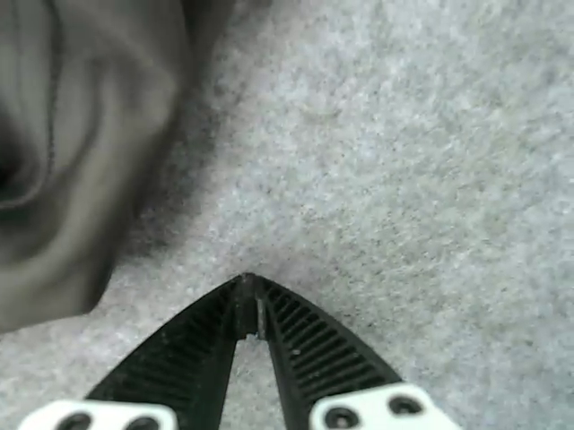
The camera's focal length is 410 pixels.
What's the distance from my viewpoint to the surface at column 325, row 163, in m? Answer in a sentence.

The camera sees the surface at column 325, row 163 at a depth of 0.112 m.

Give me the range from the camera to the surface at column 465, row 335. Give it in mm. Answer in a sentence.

The distance between the lens and the surface at column 465, row 335 is 128 mm.

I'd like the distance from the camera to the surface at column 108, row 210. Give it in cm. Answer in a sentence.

The camera sees the surface at column 108, row 210 at a depth of 8.6 cm.

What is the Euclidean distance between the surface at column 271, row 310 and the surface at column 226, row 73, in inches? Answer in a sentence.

In the real scene, the surface at column 271, row 310 and the surface at column 226, row 73 are separated by 2.4 in, point to point.

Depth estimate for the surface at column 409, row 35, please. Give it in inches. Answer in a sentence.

From the lens, the surface at column 409, row 35 is about 4.1 in away.

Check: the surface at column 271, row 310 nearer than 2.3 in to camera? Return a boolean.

false

